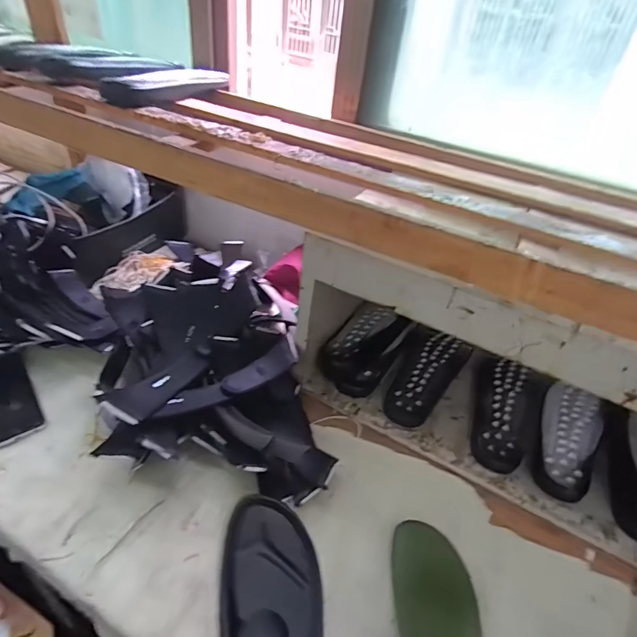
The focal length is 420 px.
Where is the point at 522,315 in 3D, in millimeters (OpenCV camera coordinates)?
(206, -3, 422)

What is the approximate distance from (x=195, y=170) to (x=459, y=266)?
31.0cm

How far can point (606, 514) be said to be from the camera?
0.54 meters

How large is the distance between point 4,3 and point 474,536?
1.46 metres

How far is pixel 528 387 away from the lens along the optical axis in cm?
67.8

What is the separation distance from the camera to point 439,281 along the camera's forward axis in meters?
0.45

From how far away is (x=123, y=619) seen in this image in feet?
1.39

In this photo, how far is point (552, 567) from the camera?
0.49 meters

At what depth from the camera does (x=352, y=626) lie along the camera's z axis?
423 millimetres

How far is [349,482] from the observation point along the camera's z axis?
543 mm

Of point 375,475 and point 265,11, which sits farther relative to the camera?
point 265,11

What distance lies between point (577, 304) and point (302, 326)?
0.33 m

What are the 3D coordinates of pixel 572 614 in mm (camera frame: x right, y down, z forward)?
(276, 321, 453)

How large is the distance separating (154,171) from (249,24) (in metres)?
0.81

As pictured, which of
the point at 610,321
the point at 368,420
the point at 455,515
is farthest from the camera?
the point at 368,420

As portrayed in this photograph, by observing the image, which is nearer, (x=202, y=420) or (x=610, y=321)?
(x=610, y=321)

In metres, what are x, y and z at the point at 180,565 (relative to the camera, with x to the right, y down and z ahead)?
(-0.151, 0.270, 0.455)

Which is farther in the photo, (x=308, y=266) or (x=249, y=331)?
(x=249, y=331)

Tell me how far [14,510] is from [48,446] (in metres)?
0.10

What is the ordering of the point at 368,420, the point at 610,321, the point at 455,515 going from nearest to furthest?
the point at 610,321, the point at 455,515, the point at 368,420

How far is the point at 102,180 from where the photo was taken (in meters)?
0.87

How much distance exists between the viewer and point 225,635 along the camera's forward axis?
334 millimetres

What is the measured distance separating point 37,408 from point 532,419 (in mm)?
724
